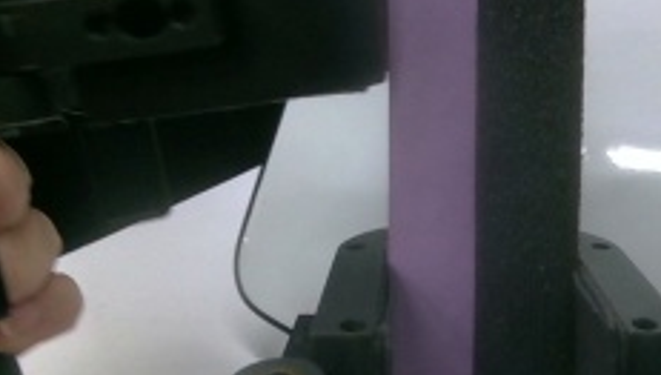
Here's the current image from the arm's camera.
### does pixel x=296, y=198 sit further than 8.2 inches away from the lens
Yes

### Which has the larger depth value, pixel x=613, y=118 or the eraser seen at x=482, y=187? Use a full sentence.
Between pixel x=613, y=118 and the eraser seen at x=482, y=187, the object deeper in the scene is pixel x=613, y=118.

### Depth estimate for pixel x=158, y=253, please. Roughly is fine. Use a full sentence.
From the viewpoint of this photo, pixel x=158, y=253 is 44 centimeters away.

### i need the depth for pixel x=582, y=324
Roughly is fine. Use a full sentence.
Pixel x=582, y=324 sits 8 centimeters from the camera.

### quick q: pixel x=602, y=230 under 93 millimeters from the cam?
No

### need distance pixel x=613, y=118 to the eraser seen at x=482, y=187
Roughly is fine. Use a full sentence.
The estimated distance from the eraser seen at x=482, y=187 to pixel x=613, y=118 is 13 centimeters.

